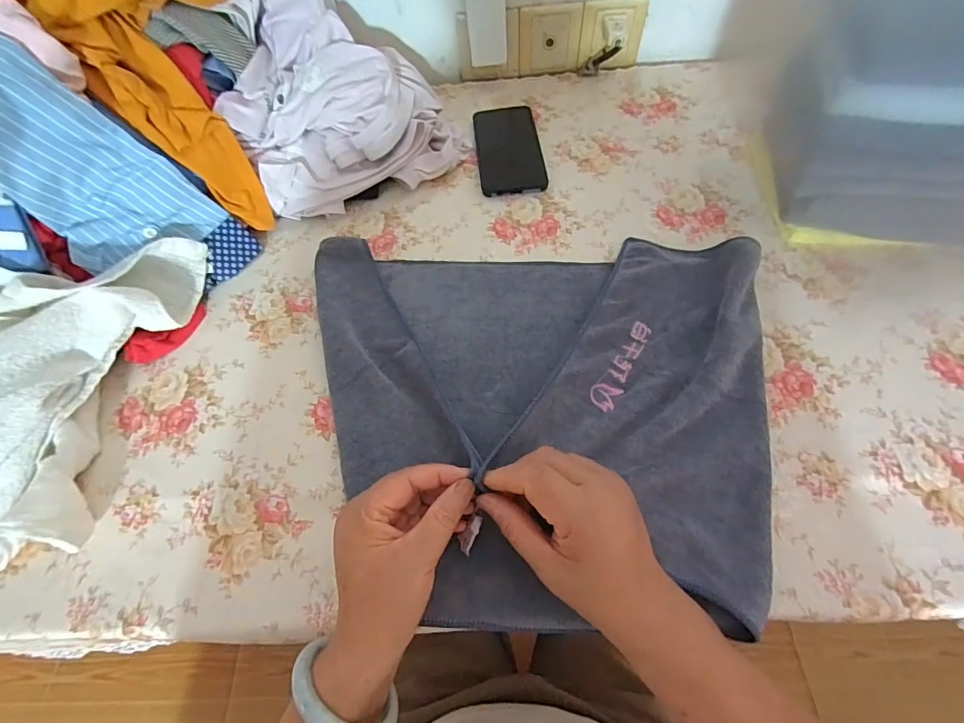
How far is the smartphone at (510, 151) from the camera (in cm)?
55.6
